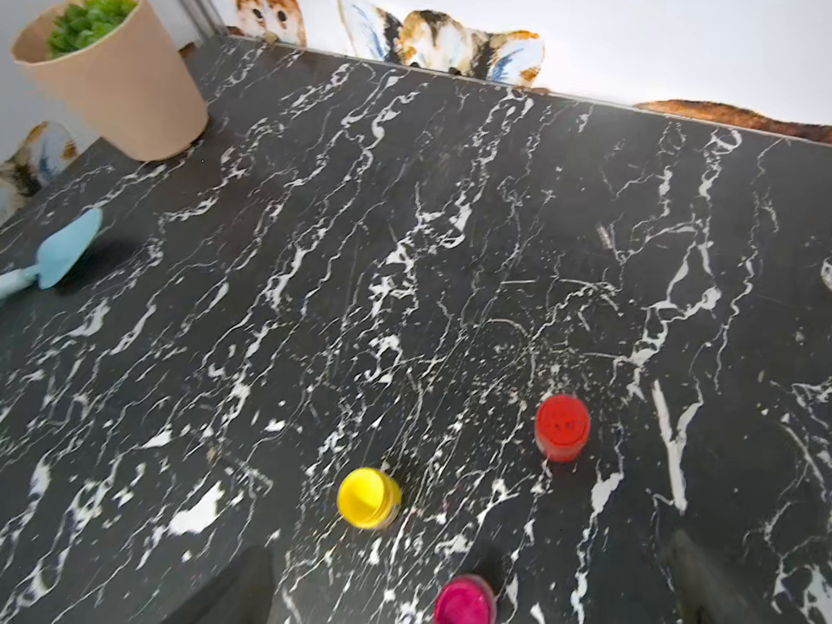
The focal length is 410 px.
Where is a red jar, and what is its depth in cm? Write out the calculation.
Position in the image: (562, 428)
Edges: (535, 424), (589, 433)
Apparent size = √((589 - 535)² + (433 - 424)²) = 55 px
Actual size ≈ 3.3 cm
Distance from the camera = focal length · actual size / apparent size = 410 · 3.3 / 55 = 24.6 cm
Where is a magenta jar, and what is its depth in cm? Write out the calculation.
Position in the image: (464, 611)
Edges: (434, 606), (495, 618)
Apparent size = √((495 - 434)² + (618 - 606)²) = 62 px
Actual size ≈ 3.3 cm
Distance from the camera = focal length · actual size / apparent size = 410 · 3.3 / 62 = 21.8 cm
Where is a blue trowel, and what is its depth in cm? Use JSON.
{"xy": [66, 254], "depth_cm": 42.0}
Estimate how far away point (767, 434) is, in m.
0.265
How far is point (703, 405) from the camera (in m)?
0.278
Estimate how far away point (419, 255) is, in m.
0.370
